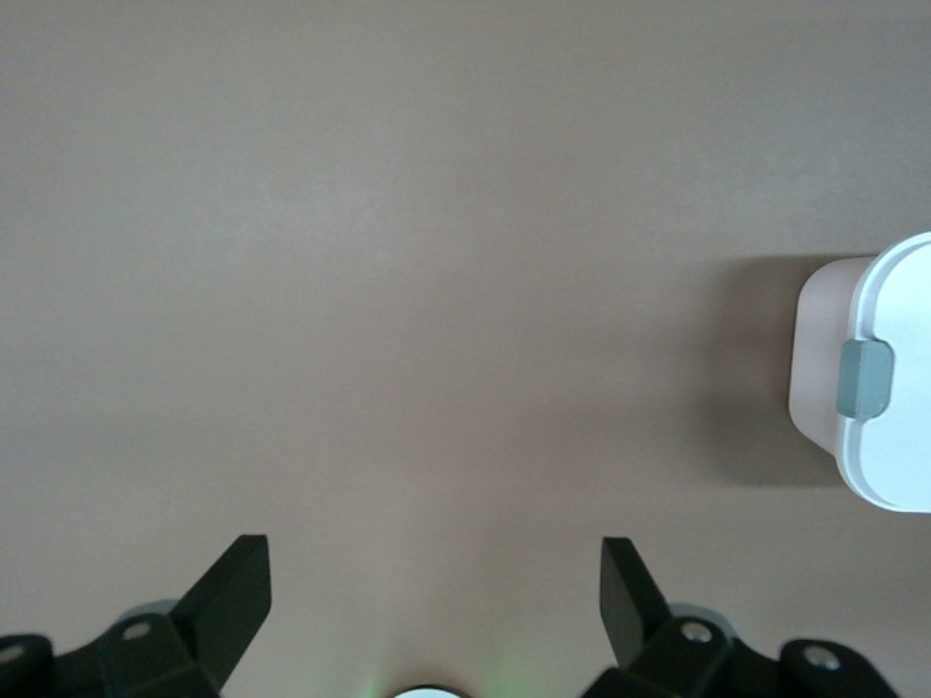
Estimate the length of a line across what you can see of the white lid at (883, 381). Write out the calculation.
Actual size: about 21.5 cm
Edges: (883, 253), (883, 506)
Size in pixels = 506 - 253 = 253 px
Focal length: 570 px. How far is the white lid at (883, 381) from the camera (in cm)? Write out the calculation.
Depth = focal length * actual size / size in pixels = 570 * 21.5 / 253 = 48.4 cm
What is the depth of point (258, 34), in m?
0.57
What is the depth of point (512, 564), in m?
0.66
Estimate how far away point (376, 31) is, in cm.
56.4
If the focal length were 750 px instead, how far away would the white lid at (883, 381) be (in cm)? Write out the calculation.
Depth = focal length * actual size / size in pixels = 750 * 21.5 / 253 = 63.7 cm
